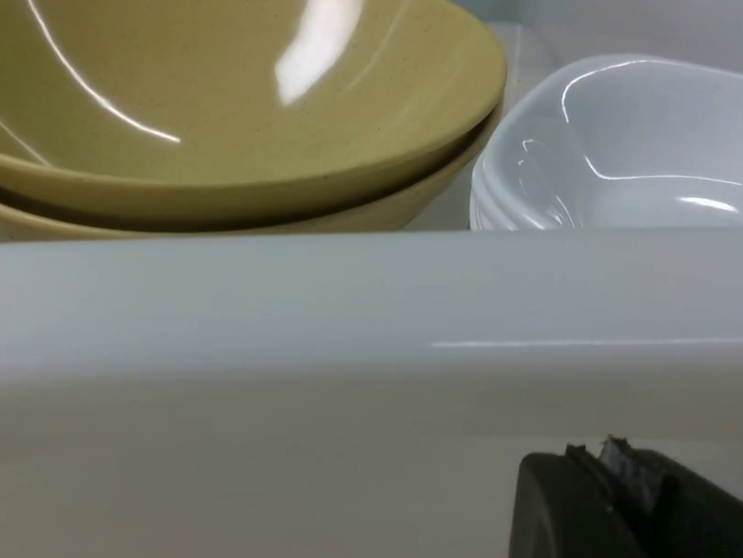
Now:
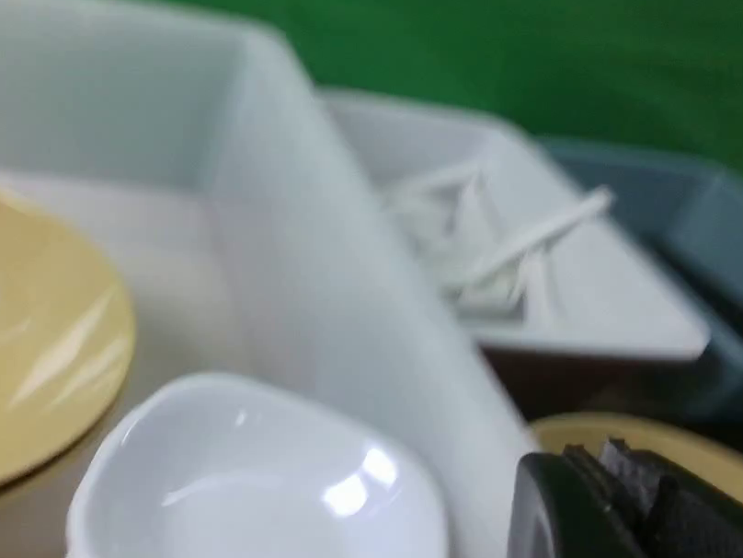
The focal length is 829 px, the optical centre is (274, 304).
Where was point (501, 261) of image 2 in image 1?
out of view
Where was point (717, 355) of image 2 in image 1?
out of view
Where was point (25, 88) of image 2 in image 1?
out of view
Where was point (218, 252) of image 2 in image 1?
[554, 49]
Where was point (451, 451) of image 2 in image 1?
out of view
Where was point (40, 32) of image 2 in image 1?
out of view
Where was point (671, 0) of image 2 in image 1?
out of view
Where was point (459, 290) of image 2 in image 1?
out of view
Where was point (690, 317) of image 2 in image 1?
out of view
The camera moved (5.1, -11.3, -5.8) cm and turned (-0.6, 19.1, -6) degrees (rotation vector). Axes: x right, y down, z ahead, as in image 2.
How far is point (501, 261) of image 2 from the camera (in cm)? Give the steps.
Match in image 1: out of view, so can't triangulate
Estimated depth ≈ 63.3 cm
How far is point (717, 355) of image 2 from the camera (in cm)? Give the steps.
Match in image 1: out of view, so can't triangulate
Estimated depth ≈ 55.1 cm
